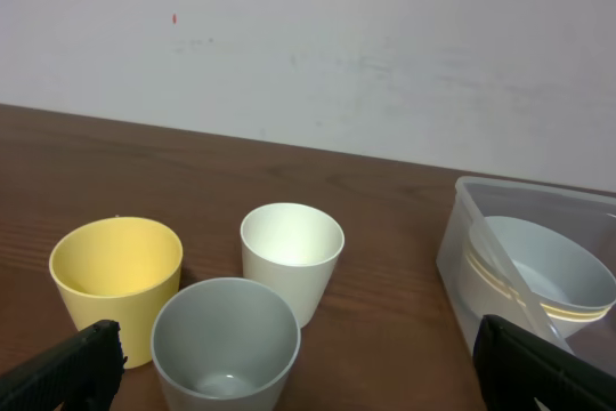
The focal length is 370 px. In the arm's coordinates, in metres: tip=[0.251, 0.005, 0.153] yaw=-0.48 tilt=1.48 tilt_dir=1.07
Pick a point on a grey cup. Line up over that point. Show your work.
Grey cup: pixel (227, 340)
Spot straight below the gripper: below the picture
Offset right in the picture ~ -0.022 m
Offset up in the picture ~ 0.098 m
Picture right, in the arm's axes = (cos(yaw), sin(yaw)) = (cos(-0.48), sin(-0.48)) = (0.887, -0.462)
Picture up, in the arm's axes = (-sin(yaw), cos(yaw)) = (0.462, 0.887)
Move = offset right * picture right + offset up * picture up = -0.022 * (0.887, -0.462) + 0.098 * (0.462, 0.887) = (0.026, 0.097) m
Target = tip + move = (0.251, 0.005) + (0.026, 0.097) = (0.277, 0.102) m
Distance to move = sqrt(0.026**2 + 0.097**2) = 0.100 m
Lined up already (within 0.02 m)? 0.100 >= 0.02, so no
